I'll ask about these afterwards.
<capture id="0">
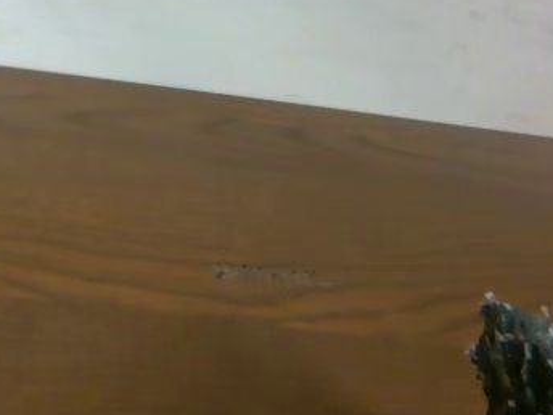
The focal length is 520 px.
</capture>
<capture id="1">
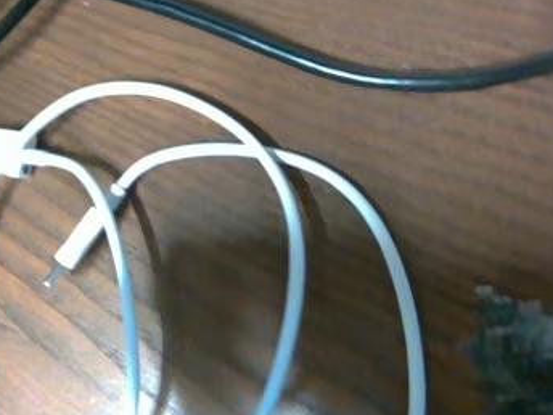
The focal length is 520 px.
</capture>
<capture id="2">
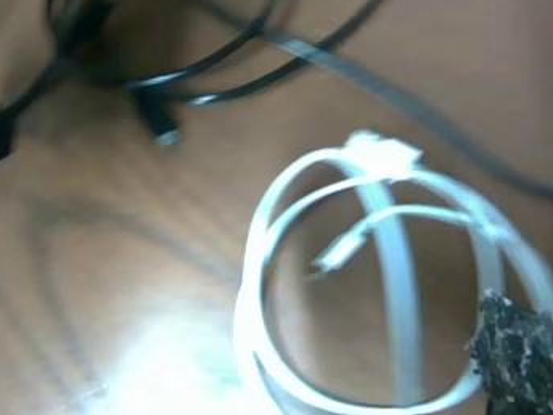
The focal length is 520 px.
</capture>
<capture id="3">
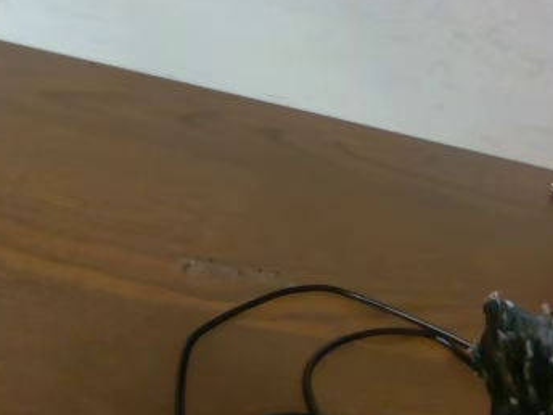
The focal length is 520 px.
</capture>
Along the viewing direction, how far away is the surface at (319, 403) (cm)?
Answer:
30.3 centimetres
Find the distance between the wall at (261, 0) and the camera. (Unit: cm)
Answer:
55.5 centimetres
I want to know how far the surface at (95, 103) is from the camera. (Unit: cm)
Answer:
49.8 centimetres
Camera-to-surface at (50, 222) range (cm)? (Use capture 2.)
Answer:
23.8 centimetres
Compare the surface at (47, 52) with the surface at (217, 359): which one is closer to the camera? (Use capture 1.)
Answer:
The surface at (217, 359)
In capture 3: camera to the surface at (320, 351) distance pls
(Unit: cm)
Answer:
33.3 centimetres
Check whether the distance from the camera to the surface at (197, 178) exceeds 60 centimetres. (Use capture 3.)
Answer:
No
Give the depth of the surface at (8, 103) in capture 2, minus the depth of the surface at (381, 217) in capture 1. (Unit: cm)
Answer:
13.6 centimetres
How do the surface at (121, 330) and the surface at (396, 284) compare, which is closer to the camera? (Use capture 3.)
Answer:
The surface at (121, 330)
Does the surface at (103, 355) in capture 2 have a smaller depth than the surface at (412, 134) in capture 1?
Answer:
No
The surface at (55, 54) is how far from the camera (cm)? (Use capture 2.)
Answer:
25.4 centimetres
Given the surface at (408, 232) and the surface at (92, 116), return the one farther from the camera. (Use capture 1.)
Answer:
The surface at (92, 116)
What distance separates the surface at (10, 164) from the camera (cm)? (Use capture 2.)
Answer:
24.8 centimetres
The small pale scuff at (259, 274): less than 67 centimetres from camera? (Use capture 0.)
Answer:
Yes
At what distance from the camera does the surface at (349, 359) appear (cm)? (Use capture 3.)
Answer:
33.7 centimetres
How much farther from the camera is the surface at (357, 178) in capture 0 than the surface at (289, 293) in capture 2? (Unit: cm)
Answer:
26.8 centimetres
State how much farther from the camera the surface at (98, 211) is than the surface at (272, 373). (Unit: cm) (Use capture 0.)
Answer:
8.0 centimetres
